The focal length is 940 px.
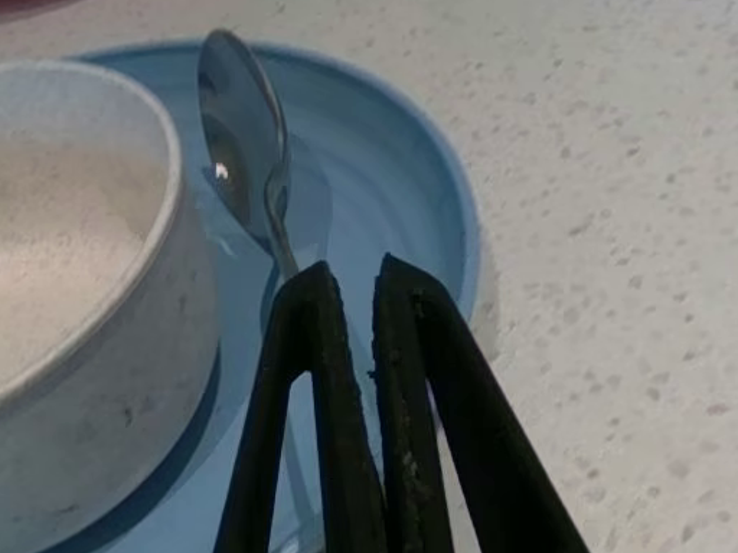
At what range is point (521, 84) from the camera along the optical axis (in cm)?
28.2

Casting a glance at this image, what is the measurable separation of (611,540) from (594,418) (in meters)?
0.03

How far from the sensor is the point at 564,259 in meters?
0.23

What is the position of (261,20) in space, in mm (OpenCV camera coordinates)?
(-39, -91, 337)

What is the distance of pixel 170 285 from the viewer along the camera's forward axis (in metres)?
0.16

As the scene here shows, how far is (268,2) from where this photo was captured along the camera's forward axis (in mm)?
346

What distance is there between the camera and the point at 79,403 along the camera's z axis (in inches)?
5.84

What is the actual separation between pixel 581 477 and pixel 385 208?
0.08m

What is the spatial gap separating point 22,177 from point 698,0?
0.21 m

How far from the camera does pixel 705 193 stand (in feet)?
0.77

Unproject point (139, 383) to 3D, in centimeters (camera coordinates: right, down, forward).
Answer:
(-4.0, 1.9, 15.9)

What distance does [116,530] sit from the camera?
18.2 cm

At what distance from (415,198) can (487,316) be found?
1.32 inches

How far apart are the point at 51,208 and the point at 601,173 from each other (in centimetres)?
14.1

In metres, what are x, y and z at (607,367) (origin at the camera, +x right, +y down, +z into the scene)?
(0.049, 0.019, 0.200)

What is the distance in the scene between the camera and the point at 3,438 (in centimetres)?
14.1

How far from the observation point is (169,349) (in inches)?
6.47
